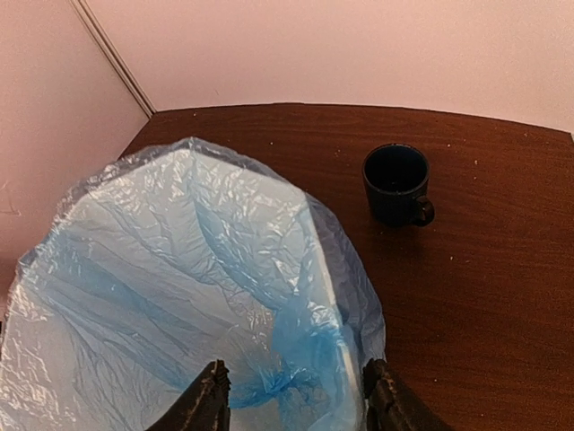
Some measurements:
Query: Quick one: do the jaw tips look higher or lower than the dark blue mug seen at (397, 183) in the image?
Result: lower
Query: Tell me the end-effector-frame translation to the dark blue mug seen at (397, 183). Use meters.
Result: 0.156 meters right, then 0.046 meters down, then 0.354 meters forward
